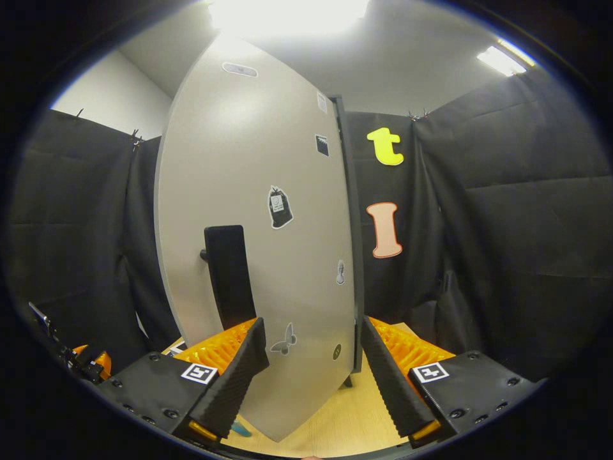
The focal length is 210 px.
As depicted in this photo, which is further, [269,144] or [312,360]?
[312,360]

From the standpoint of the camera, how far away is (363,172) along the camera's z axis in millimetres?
918

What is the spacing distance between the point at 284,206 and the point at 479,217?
2.647 ft

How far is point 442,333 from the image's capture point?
2.401ft

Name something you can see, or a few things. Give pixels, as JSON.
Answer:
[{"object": "black handle", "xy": [228, 275]}]

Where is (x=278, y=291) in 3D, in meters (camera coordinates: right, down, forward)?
(-0.031, 0.077, 0.217)

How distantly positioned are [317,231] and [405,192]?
0.819 meters

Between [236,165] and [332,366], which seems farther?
[332,366]

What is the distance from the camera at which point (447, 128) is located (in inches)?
26.85

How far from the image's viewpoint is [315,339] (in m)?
0.274

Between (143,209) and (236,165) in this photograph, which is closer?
(236,165)

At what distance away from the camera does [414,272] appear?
2.967 feet

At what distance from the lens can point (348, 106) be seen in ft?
3.036

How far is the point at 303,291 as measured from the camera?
25.8 centimetres

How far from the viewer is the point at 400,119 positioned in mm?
923

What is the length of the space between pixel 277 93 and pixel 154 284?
40.07 inches

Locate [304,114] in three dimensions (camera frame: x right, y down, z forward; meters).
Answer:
(-0.004, -0.212, 0.281)

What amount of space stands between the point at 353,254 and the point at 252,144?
0.978 ft
